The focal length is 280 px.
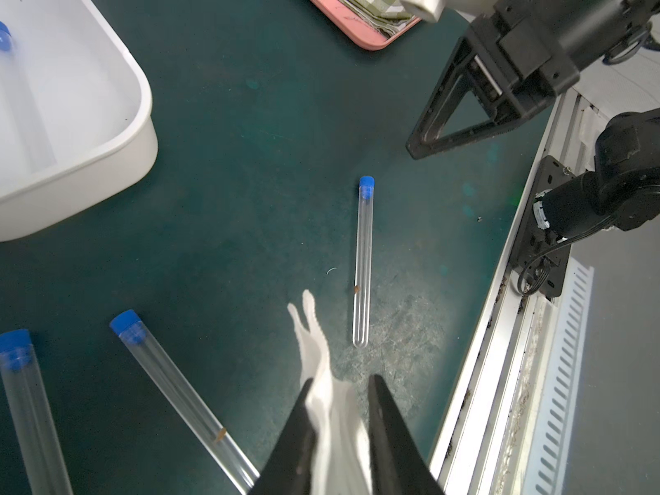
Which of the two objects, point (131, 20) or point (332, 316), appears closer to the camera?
point (332, 316)

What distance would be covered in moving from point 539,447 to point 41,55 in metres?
0.567

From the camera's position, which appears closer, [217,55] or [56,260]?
[56,260]

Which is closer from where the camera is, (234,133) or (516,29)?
(516,29)

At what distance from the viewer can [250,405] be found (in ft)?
0.710

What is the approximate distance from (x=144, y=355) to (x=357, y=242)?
0.191 meters

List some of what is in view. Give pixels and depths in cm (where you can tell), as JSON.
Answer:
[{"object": "single white cloth", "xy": [317, 356]}, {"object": "white tub", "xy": [81, 188], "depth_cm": 19.8}]

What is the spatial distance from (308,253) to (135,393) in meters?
0.157

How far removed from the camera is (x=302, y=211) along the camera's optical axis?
0.274 metres

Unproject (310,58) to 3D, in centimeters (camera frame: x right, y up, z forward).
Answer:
(-2.3, 21.7, 33.7)

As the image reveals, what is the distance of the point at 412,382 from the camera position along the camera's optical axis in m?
0.252

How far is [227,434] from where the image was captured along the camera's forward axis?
20.8 cm

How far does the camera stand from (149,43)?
0.939ft

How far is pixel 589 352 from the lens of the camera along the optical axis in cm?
30.9

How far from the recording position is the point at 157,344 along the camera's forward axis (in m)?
0.213

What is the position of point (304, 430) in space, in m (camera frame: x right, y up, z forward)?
(-0.006, -0.044, 0.073)

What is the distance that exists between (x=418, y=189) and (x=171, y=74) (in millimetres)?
283

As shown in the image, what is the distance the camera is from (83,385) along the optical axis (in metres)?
0.197
